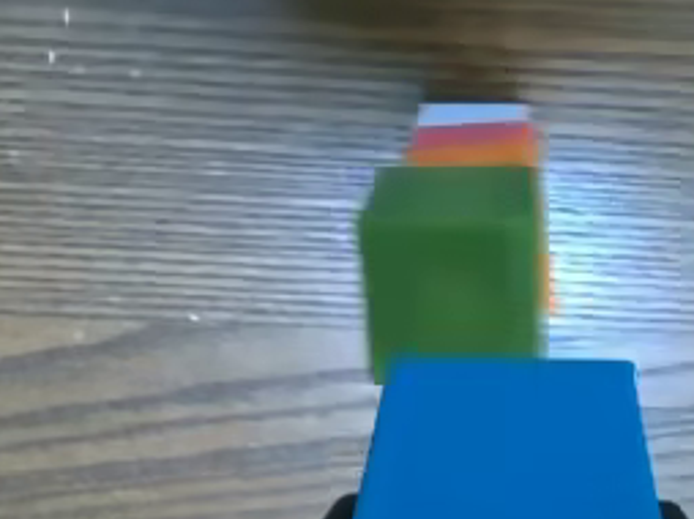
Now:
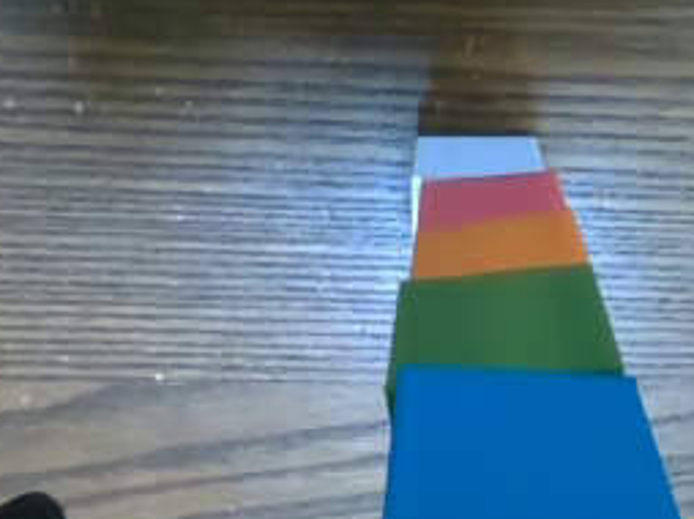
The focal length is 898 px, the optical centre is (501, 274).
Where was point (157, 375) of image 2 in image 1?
[192, 316]
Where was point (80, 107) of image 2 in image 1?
[137, 74]
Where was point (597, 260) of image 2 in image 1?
[582, 220]
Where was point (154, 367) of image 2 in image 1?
[190, 308]
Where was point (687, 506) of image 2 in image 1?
[666, 458]
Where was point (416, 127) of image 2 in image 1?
[422, 95]
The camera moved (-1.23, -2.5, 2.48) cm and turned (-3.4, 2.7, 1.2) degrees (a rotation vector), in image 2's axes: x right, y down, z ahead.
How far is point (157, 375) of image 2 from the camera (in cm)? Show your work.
In image 1: (192, 316)
Lens distortion: small
Without the rotation = (192, 316) rotated by (3.4, -2.7, -1.2) degrees = (145, 270)
Parallax in y = 270 - 375 = -105 px
Pixels from centre = 270 - 274 = -4 px
Depth = (focal length · move down - pixels from centre · move ahead) / parallax = (898 · (-2.5) - (-4) · 2.48) / (-105) = (-2245 - (-9.92)) / (-105) = -2235.08 / (-105) = 21.3 cm
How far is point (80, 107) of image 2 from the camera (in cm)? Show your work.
In image 1: (137, 74)
Lens distortion: small
Without the rotation = (137, 74) rotated by (3.4, -2.7, -1.2) degrees = (76, 21)
Parallax in y = 21 - 107 = -86 px
Pixels from centre = 21 - 274 = -253 px
Depth = (focal length · move down - pixels from centre · move ahead) / parallax = (898 · (-2.5) - (-253) · 2.48) / (-86) = (-2245 - (-627.44)) / (-86) = -1617.56 / (-86) = 18.8 cm
